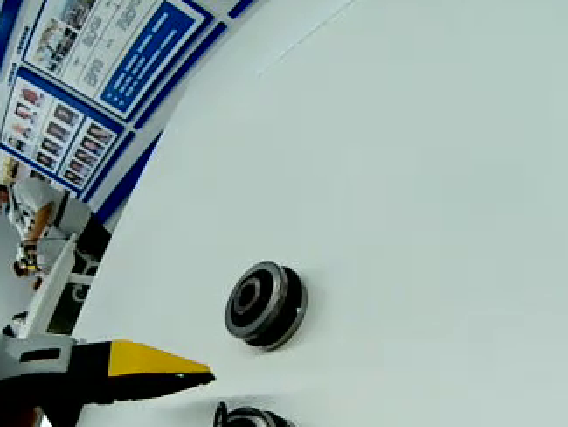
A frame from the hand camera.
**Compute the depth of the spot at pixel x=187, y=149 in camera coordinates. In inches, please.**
23 in

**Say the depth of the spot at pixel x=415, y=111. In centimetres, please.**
20 cm

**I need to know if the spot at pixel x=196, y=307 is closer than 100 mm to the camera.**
No

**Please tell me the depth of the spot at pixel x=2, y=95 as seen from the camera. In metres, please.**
2.44 m

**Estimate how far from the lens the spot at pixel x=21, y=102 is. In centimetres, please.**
252 cm

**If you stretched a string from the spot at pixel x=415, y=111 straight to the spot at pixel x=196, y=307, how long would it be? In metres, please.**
0.20 m

